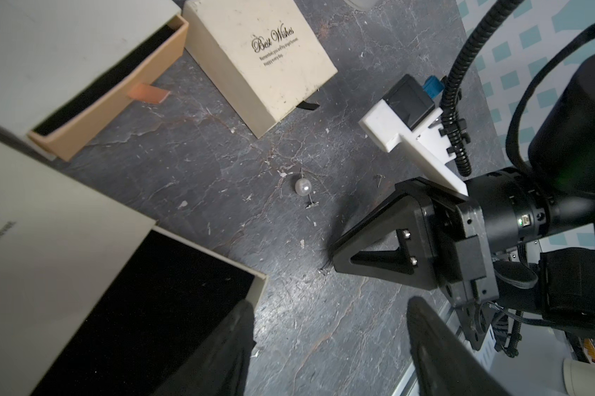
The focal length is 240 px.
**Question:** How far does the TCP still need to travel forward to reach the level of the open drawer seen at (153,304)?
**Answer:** Something like 1.5 centimeters.

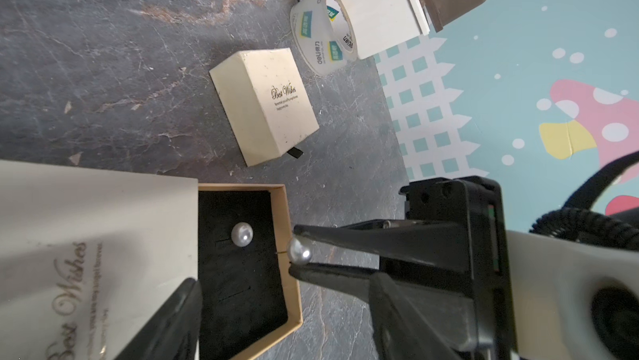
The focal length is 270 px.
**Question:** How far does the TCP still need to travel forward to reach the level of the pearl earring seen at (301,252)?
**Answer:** Something like 3.0 centimeters.

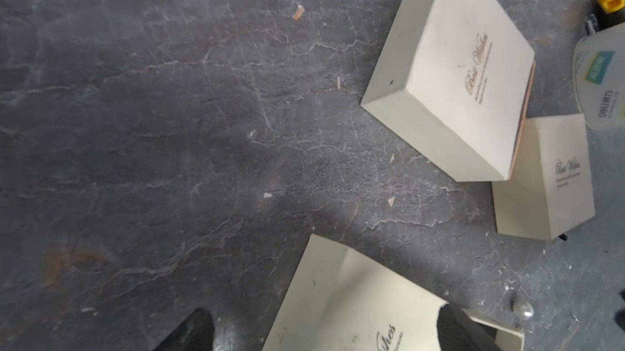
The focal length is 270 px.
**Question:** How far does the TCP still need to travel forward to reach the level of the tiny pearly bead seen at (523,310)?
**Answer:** Something like 8.2 centimeters.

